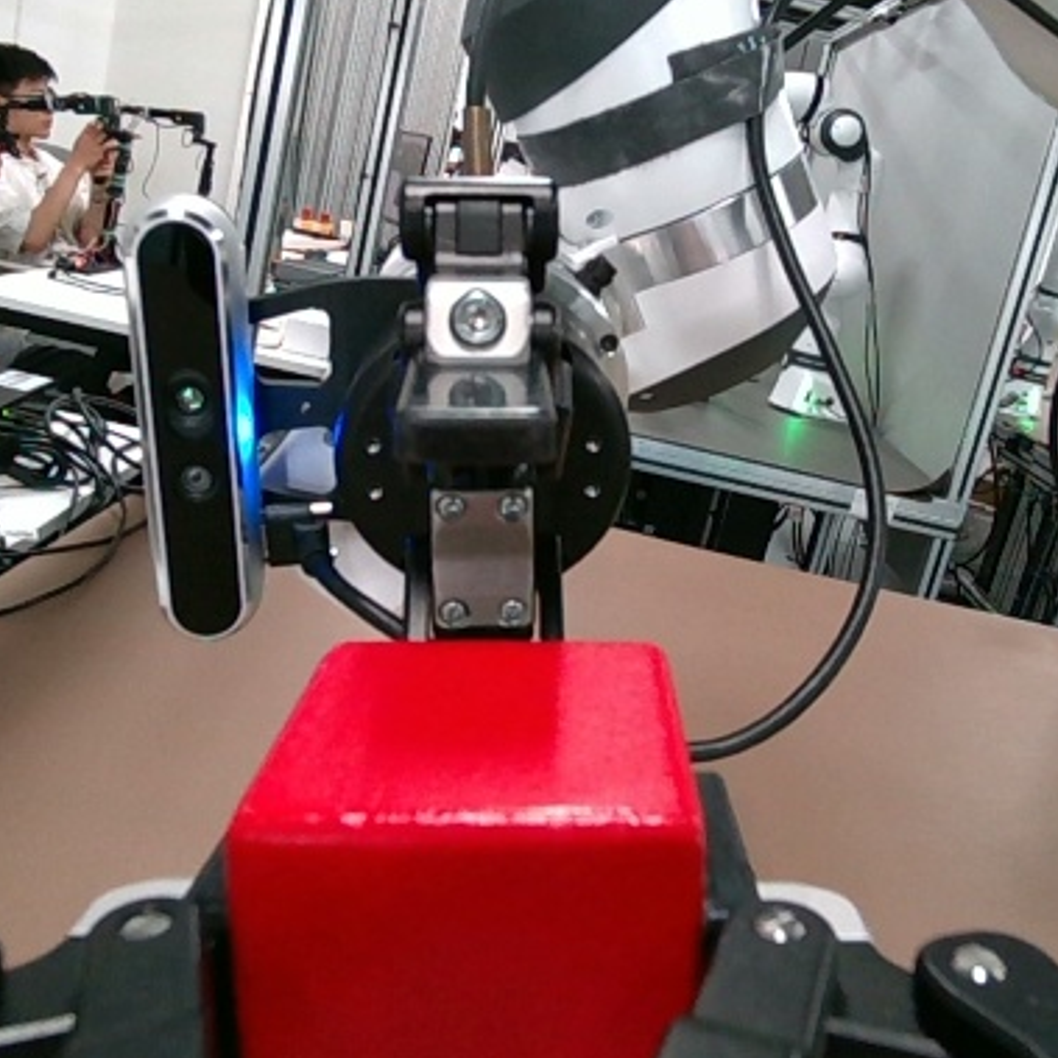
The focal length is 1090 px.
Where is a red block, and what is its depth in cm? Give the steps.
Position in the image: (467, 838)
Opposite edges: (227, 859), (702, 859)
Size in pixels = 702 − 227 = 475 px
True size ≈ 5.1 cm
Distance = focal length × true size ÷ size in pixels = 1090 × 5.1 ÷ 475 = 11.7 cm
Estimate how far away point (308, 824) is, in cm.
11.5
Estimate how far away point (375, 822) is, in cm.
11.6
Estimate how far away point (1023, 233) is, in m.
2.14
